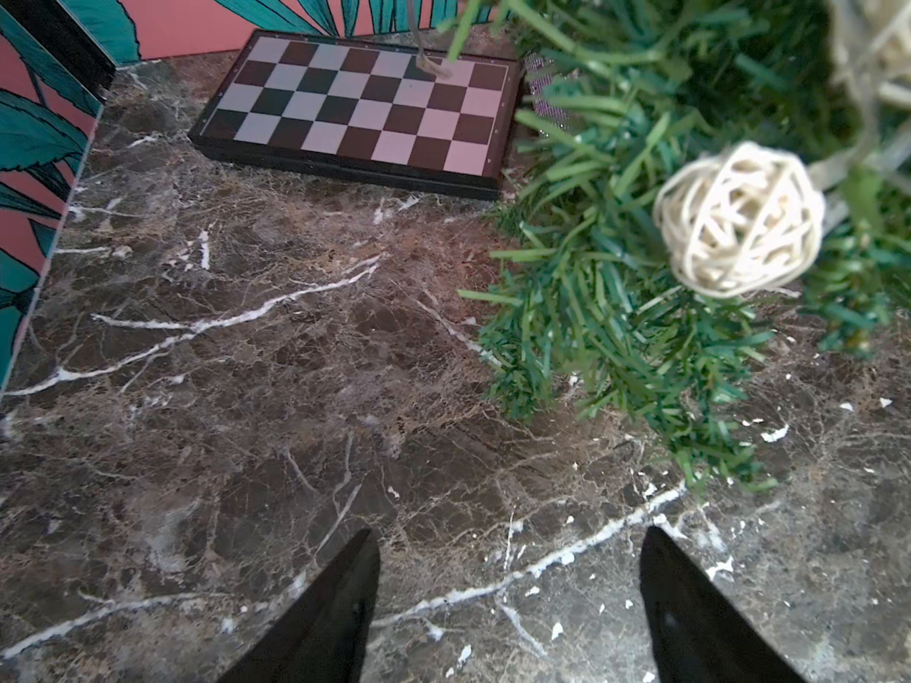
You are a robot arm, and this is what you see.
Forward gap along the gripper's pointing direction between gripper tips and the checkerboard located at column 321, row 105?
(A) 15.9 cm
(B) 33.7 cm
B
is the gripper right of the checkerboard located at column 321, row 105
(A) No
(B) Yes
B
